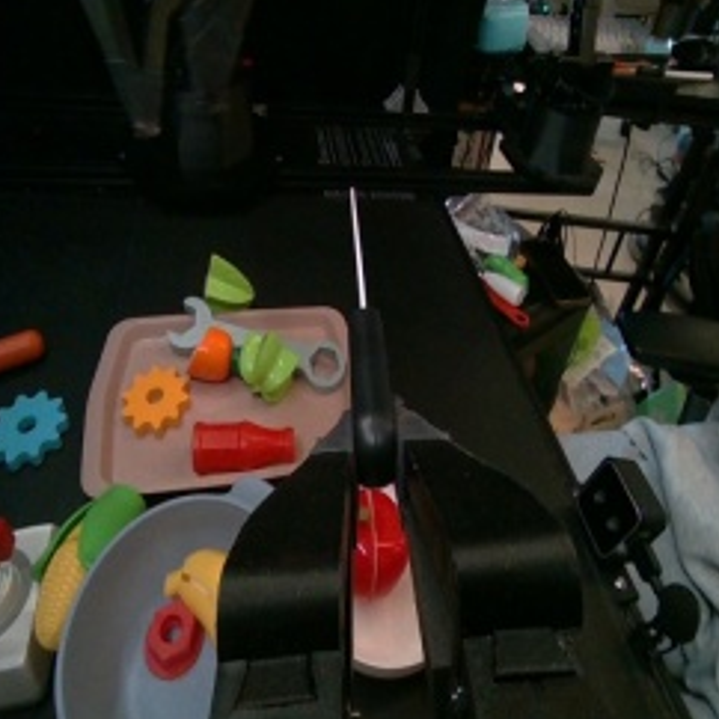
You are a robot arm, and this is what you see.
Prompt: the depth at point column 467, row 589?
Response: 7.1 cm.

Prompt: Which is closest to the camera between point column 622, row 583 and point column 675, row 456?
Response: Point column 622, row 583.

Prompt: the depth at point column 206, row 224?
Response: 51.9 cm.

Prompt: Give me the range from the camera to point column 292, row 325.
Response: 44.5 cm.

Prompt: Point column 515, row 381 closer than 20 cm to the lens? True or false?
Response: False.

